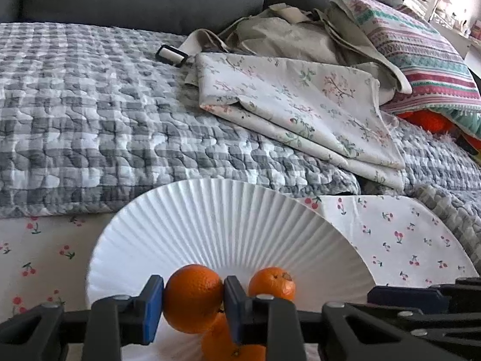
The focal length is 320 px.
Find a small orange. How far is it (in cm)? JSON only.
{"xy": [192, 298], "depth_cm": 13.6}
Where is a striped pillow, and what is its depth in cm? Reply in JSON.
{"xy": [444, 87], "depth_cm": 44.8}
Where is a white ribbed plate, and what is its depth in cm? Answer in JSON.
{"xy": [235, 227], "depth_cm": 26.7}
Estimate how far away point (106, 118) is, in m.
0.290
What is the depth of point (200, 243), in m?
0.252
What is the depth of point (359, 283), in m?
0.229
